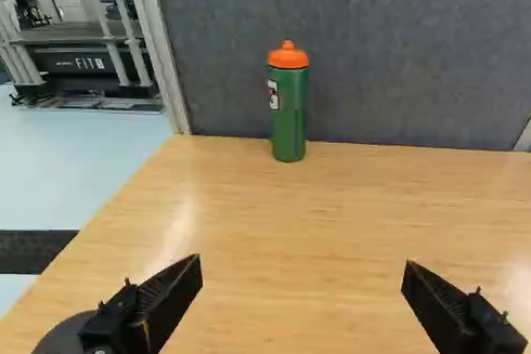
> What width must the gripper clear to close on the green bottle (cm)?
Around 6.5 cm.
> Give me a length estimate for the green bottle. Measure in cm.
Around 22.0 cm.
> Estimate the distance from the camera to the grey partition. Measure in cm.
Around 52.3 cm.
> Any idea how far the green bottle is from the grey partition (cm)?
Around 27.7 cm.
